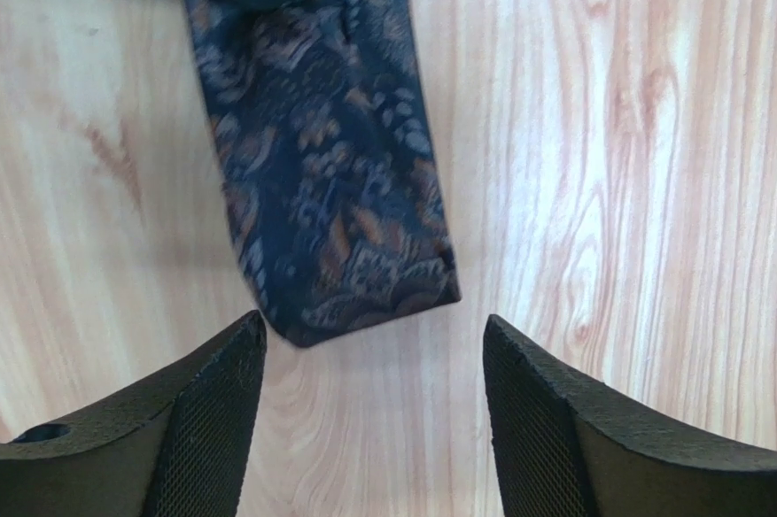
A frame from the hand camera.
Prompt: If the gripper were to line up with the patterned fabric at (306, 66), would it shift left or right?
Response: With respect to the fingers, the patterned fabric at (306, 66) is located on the left.

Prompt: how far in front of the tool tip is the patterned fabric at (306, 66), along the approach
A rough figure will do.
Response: To be level with the patterned fabric at (306, 66), the gripper must still advance 4 cm.

